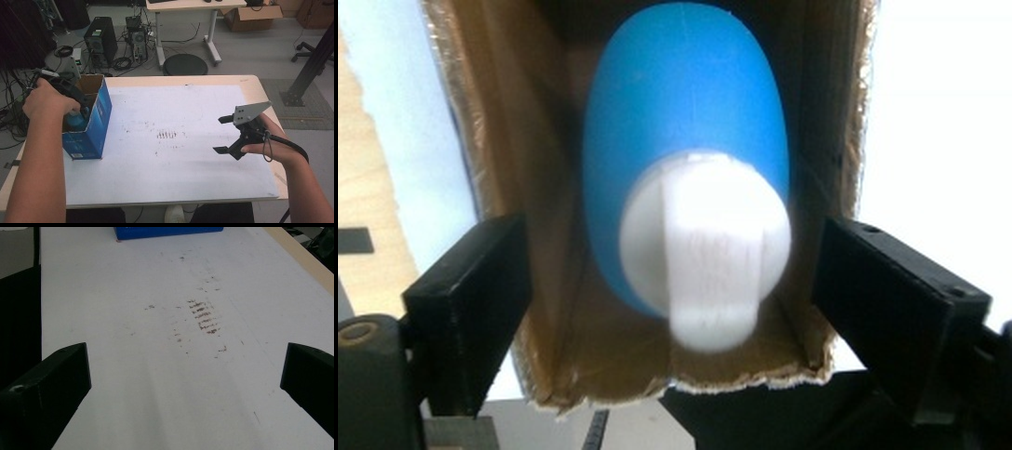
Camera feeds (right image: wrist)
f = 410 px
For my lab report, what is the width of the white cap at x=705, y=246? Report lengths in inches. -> 1.1 inches
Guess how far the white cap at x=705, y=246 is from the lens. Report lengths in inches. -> 2.4 inches
